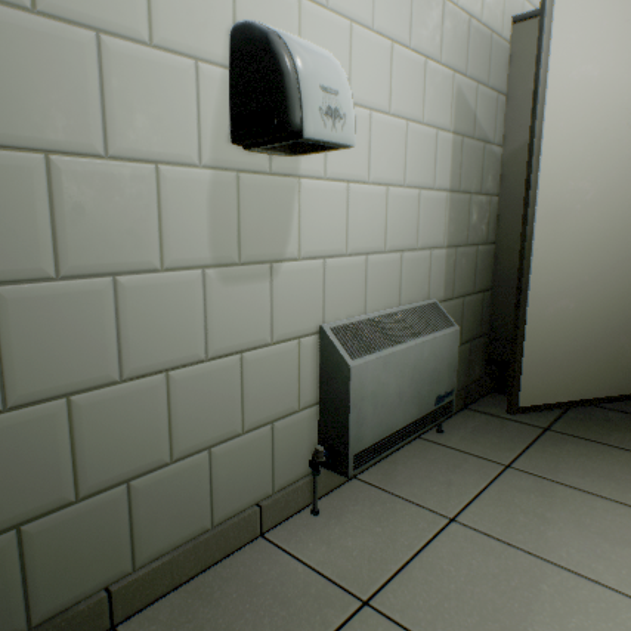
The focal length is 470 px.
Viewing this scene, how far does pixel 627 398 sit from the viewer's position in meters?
2.21

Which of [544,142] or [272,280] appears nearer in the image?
[272,280]

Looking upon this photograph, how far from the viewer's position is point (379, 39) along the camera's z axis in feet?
5.48

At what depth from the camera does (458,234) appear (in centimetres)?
235

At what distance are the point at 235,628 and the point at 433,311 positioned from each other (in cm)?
140

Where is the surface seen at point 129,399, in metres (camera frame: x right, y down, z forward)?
(-0.44, 0.20, 1.08)

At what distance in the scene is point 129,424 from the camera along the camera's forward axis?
42.6 inches

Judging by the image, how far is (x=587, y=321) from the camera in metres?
2.07

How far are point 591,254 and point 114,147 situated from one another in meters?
1.83

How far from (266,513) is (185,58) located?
1.30 metres

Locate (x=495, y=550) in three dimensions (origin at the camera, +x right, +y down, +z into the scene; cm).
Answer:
(52, 70, 148)

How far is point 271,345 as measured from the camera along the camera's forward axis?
1433mm

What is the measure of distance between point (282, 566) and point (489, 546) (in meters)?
0.63

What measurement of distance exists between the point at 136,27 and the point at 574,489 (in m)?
2.01

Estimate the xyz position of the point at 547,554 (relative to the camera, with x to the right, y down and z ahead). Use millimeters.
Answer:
(663, 698, 1476)

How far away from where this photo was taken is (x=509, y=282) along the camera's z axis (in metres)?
2.70

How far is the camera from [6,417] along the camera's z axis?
87 cm

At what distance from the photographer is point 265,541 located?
1.45m

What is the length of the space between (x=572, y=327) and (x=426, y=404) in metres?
0.67

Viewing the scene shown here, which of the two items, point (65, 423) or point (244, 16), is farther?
point (244, 16)

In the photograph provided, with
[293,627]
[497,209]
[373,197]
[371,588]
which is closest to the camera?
[293,627]

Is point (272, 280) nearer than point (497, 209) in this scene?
Yes

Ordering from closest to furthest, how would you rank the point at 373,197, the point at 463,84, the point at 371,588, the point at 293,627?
the point at 293,627 < the point at 371,588 < the point at 373,197 < the point at 463,84
